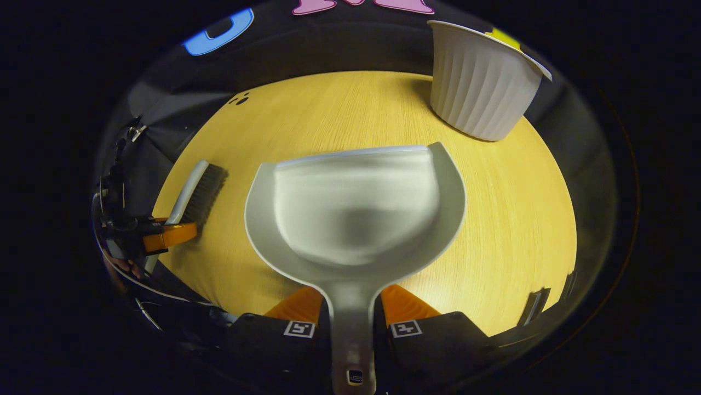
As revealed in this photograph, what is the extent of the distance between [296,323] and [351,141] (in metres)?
0.272

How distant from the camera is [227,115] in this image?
444 millimetres

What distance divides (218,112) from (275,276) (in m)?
0.778

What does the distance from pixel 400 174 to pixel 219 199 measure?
12.85 inches

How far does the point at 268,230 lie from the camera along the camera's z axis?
0.153 metres

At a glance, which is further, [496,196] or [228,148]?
[228,148]

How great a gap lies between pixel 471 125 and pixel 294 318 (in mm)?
356

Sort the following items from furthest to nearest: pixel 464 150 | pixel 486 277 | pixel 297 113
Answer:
pixel 297 113
pixel 464 150
pixel 486 277

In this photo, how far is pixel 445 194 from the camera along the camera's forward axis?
0.143 meters

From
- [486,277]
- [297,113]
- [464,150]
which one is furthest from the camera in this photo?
[297,113]

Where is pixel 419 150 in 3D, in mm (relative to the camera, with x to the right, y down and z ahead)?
(72, -62, 167)

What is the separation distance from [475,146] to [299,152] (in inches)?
12.05

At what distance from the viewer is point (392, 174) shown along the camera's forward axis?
172mm

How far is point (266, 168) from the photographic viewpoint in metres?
0.174

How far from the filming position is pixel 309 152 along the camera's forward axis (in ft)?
0.891

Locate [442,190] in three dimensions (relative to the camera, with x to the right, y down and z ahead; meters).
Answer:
(0.085, -0.012, 0.148)

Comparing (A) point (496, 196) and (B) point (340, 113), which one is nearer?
(A) point (496, 196)

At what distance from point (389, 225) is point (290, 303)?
0.374 ft

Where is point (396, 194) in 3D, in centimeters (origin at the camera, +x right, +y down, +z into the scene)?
(4.4, -0.8, 16.7)

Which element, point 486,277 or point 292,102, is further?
point 292,102

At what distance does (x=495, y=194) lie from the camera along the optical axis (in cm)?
19.3

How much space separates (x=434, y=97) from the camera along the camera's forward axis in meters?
0.248

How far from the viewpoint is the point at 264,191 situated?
16.7cm
